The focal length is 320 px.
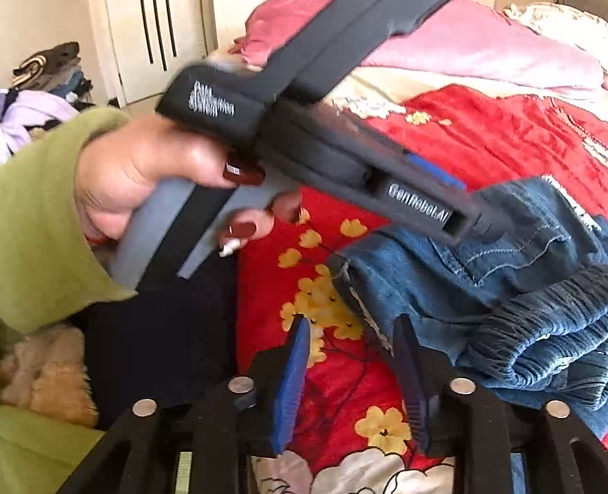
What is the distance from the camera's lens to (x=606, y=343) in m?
0.104

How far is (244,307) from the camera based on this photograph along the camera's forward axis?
0.233 m

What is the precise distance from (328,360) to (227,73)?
15.4 cm

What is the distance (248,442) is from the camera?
0.065m

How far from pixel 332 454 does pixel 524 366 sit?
103 mm

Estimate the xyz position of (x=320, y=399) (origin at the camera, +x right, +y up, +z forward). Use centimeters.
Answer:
(0.7, -8.4, 16.4)

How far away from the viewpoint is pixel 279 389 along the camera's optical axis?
0.262 ft

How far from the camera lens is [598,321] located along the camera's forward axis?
10.6cm

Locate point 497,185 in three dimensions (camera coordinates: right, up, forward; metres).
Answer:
(0.143, 0.047, 0.209)

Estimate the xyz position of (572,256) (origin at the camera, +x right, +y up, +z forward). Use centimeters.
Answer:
(15.5, -0.6, 14.2)

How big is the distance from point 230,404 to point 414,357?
0.053m

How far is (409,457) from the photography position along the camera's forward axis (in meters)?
0.128

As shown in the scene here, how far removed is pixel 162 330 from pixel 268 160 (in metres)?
0.180

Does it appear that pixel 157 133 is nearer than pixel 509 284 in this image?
Yes

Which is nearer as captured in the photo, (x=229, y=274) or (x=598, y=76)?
(x=229, y=274)

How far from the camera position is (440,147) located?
32.3cm

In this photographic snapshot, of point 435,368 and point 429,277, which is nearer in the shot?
point 435,368

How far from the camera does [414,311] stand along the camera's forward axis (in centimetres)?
15.0

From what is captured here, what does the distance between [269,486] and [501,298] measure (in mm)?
162

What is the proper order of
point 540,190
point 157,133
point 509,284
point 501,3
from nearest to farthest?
point 157,133
point 509,284
point 540,190
point 501,3

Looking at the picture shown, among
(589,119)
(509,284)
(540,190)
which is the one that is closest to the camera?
(509,284)

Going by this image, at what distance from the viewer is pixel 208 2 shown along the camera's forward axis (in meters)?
1.917

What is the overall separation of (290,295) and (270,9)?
845 mm
